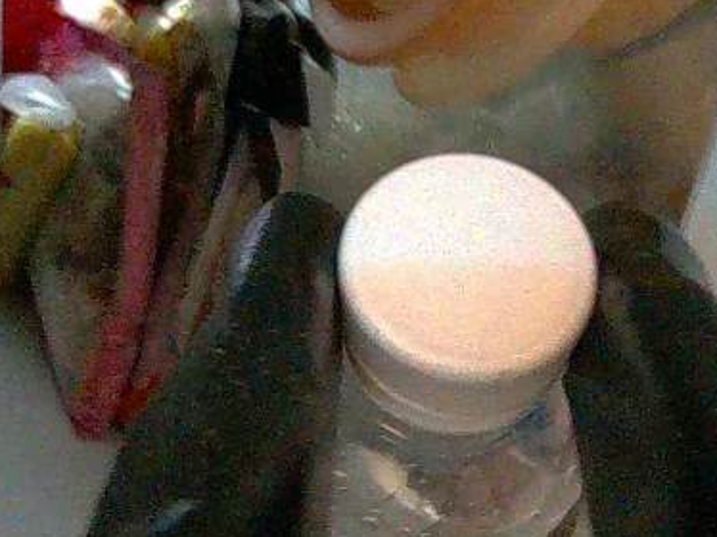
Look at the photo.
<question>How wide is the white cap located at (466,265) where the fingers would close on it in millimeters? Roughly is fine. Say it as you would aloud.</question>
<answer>twenty-eight millimetres</answer>
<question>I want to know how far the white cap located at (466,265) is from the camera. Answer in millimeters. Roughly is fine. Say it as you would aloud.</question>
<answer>eighty-seven millimetres</answer>
